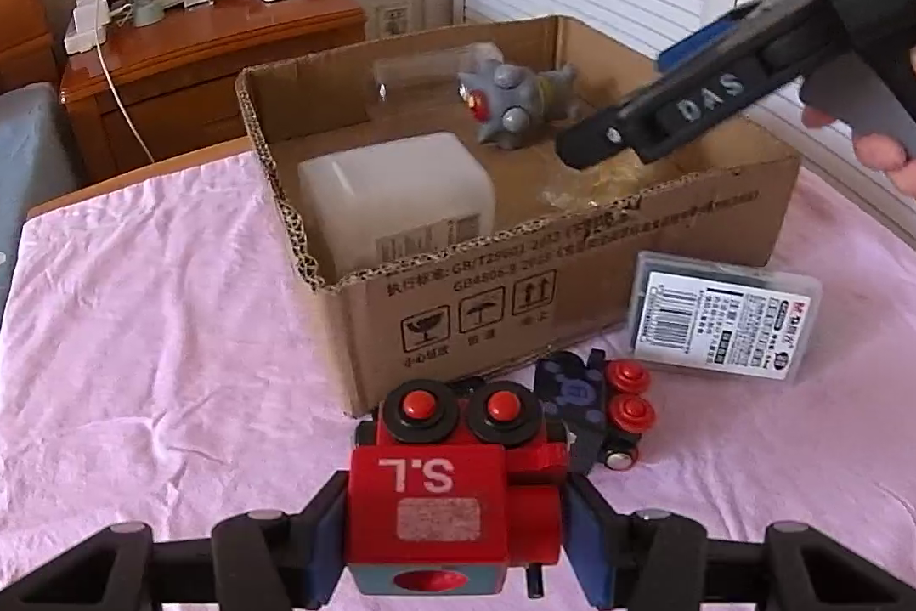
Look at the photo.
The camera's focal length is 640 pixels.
Operator: In the photo, does the cardboard box seen at (551, 280) lie right or left of the pink cloth seen at (159, 395)?
A. right
B. left
Robot: A
Operator: As seen in the frame, should the pink cloth seen at (159, 395) be carried up or down to reach the cardboard box seen at (551, 280)?
A. up
B. down
Robot: A
Operator: What horizontal direction, left or right, takes the pink cloth seen at (159, 395) to the red toy train block seen at (451, 491) in this picture?
A. left
B. right
Robot: B
Operator: To reach where the red toy train block seen at (451, 491) sits, must the cardboard box seen at (551, 280) move closer to the camera or farther from the camera?
A. farther
B. closer
Robot: B
